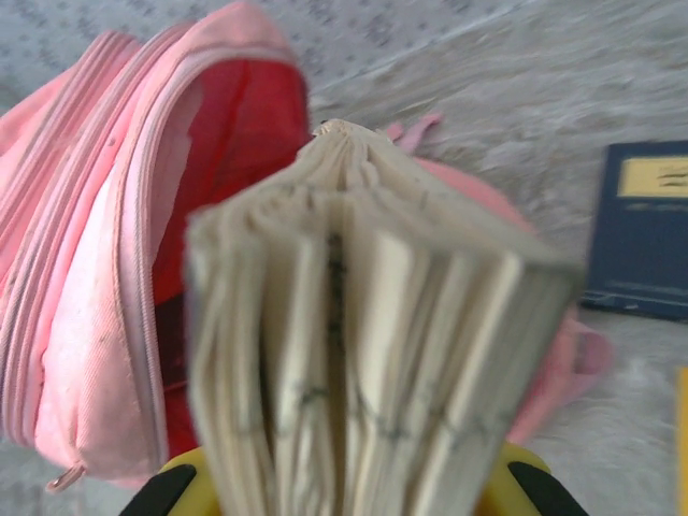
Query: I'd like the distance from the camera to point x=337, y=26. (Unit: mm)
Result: 597mm
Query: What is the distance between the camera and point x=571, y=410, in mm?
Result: 287mm
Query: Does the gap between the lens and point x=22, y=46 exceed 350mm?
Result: yes
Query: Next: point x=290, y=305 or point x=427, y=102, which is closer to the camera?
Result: point x=290, y=305
